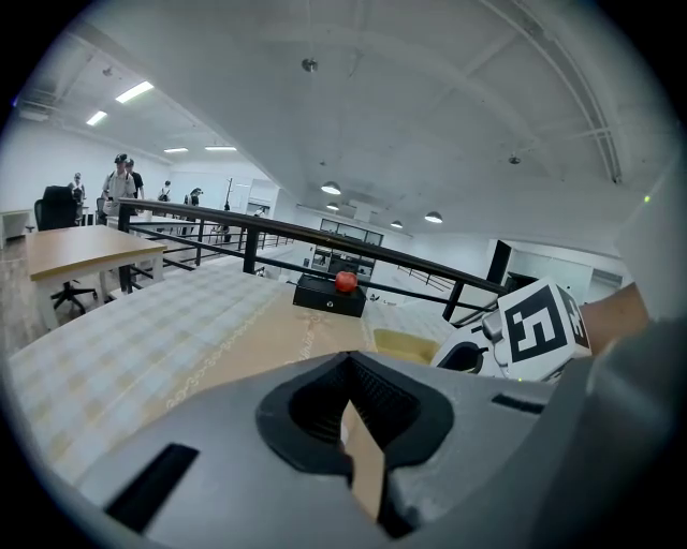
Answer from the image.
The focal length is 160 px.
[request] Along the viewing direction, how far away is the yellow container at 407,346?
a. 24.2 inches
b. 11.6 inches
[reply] b.
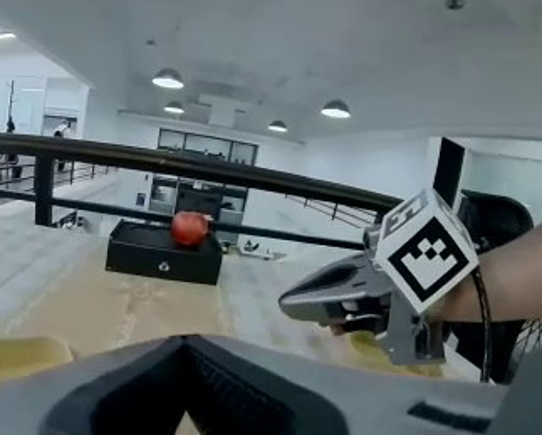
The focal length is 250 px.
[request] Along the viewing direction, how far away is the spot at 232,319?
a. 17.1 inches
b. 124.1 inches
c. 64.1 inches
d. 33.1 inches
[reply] a.
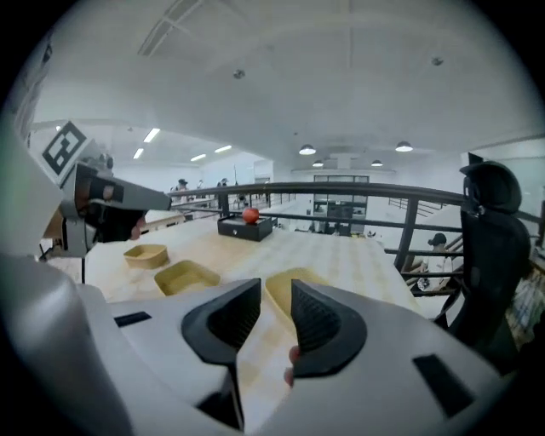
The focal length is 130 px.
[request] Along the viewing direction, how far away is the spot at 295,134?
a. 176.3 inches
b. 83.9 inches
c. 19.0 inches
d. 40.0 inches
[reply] a.
